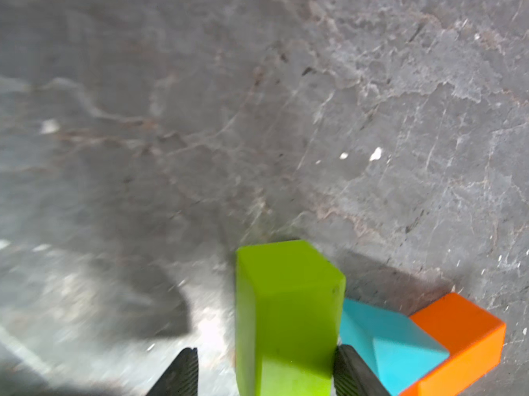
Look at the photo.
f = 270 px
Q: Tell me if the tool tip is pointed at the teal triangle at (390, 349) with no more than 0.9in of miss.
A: No
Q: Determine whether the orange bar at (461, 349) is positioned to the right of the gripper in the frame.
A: Yes
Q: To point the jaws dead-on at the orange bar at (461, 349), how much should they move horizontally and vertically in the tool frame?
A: Right by 94mm / down by 22mm
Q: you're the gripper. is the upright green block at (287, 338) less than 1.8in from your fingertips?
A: Yes
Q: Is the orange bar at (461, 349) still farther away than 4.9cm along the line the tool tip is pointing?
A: No
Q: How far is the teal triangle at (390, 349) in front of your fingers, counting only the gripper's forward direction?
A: Around 8mm
